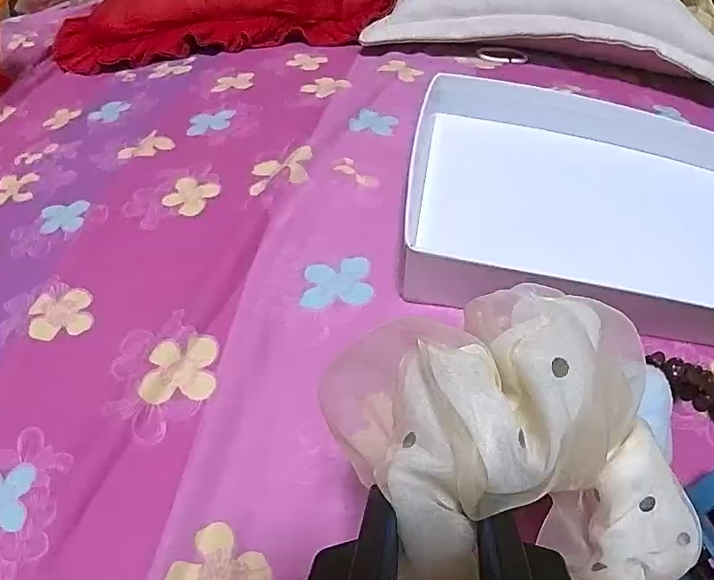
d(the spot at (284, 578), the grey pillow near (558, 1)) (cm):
53
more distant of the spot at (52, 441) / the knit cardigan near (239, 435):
knit cardigan not found
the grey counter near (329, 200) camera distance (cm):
not in frame
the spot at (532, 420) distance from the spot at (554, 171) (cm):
28
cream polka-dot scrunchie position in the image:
(514, 408)
